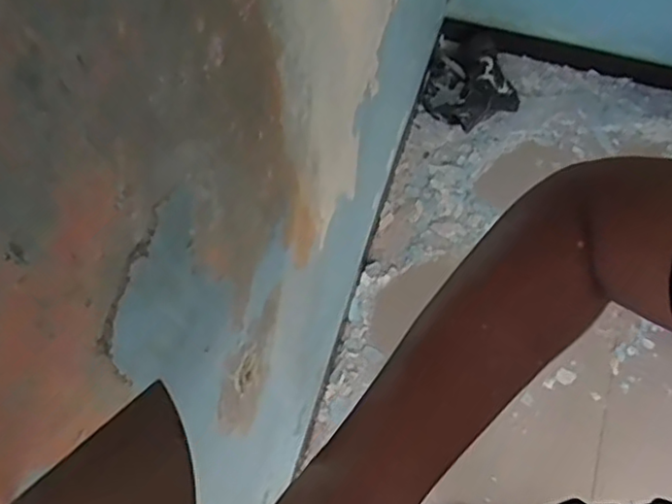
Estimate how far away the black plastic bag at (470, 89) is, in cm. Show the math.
Opposite edges: (420, 96), (519, 96)
Real size ≈ 25.0 cm
Size in pixels = 519 − 420 = 99 px
Focal length ≈ 670 px
Depth = focal length × real size ÷ size in pixels = 670 × 25.0 ÷ 99 = 169.2 cm
